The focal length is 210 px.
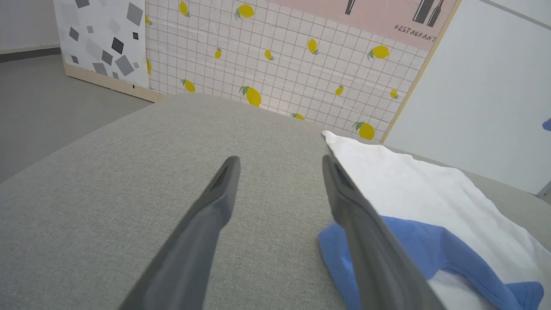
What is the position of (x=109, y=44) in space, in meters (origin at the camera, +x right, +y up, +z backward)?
(-0.863, 0.537, -1.065)

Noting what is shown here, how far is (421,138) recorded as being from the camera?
116.8cm

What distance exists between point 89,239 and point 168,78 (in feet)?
3.572

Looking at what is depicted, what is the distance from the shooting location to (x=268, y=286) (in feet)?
0.677

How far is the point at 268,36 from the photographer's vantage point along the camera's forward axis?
3.038 ft

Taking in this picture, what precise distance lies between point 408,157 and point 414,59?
0.622m

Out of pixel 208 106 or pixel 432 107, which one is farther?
pixel 432 107

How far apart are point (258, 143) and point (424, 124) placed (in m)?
1.115

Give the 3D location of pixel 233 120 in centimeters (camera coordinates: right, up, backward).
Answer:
(-9.0, 6.0, -45.7)

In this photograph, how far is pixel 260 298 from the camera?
19.7 centimetres

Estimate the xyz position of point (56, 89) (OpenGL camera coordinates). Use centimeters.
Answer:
(-121.2, 32.3, -111.1)

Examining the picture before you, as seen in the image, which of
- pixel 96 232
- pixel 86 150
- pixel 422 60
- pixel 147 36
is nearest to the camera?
pixel 96 232

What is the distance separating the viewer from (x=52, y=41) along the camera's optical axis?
53.53 inches

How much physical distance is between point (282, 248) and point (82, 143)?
32.7 cm

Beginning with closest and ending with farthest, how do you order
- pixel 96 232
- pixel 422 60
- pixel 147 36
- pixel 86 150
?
pixel 96 232, pixel 86 150, pixel 422 60, pixel 147 36

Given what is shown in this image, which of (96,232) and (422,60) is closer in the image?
(96,232)

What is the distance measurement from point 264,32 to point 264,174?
80.5cm

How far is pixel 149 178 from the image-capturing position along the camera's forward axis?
0.903 feet

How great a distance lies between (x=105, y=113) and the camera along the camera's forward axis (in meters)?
1.033

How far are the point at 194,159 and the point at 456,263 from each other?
37.5cm

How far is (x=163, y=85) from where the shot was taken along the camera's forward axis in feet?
3.727

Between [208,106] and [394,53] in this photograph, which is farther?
[394,53]

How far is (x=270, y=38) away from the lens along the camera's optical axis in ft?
3.051
